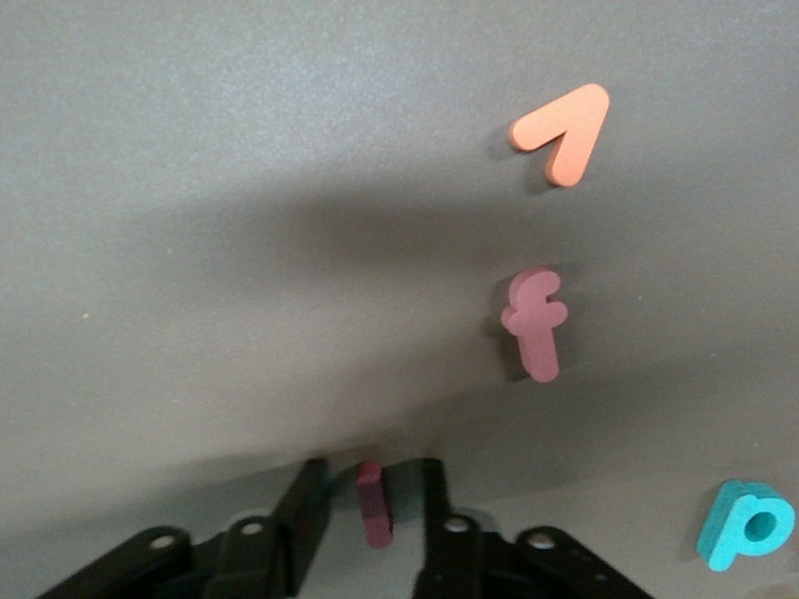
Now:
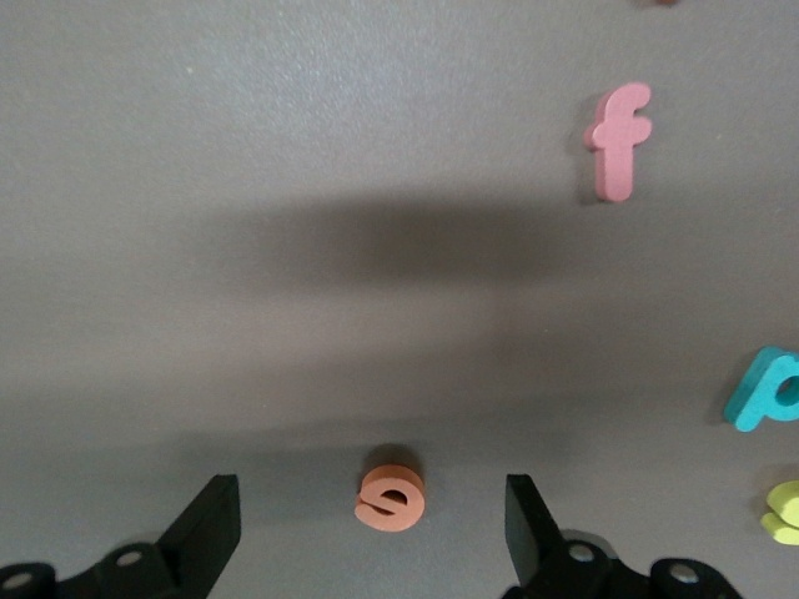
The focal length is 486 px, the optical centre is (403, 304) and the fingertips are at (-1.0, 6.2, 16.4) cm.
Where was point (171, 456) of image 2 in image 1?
out of view
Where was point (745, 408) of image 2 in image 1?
[716, 549]
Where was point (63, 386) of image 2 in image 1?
out of view
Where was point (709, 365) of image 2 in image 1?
[672, 507]
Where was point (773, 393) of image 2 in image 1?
[742, 532]
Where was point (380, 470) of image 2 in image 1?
out of view
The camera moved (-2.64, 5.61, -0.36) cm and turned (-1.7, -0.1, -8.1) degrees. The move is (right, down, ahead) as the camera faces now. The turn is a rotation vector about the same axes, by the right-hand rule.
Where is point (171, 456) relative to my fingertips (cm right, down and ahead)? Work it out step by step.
Match in image 1: out of view, so can't triangulate
Depth ~ 18.1 cm
Right of the camera = (x - centre x) * depth / focal length = (171 - 403) * 18.1 / 486 = -8.6 cm
Down from the camera = (y - centre y) * depth / focal length = (456 - 304) * 18.1 / 486 = 5.7 cm
From the fingertips = (right, down, depth) - fingertips = (-8.6, 5.7, 18.1) - (-1.0, 6.2, 16.4) = (-7.6, -0.5, 1.7) cm
Between the fingers? no
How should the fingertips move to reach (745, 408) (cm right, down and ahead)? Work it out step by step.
Match in image 1: (716, 549)
Lens distortion: small
With the camera's turn undone = (716, 549) rotated by (1.7, 0.1, 8.1) degrees = (676, 572)
Disparity in y = 572 - 408 = 164 px
Pixels from centre = 572 - 304 = 268 px
Depth = (focal length * move down - pixels from centre * move ahead) / disparity = (486 * 5.61 - 268 * (-0.36)) / 164 = (2726.46 - (-96.48)) / 164 = 2822.94 / 164 = 17.2 cm
Right of the camera ~ 12.3 cm
Down from the camera ~ 3.7 cm
From the fingertips = (right, down, depth) - fingertips = (12.3, 3.7, 17.2) - (-1.0, 6.2, 16.4) = (13.3, -2.5, 0.8) cm
Between the fingers? no
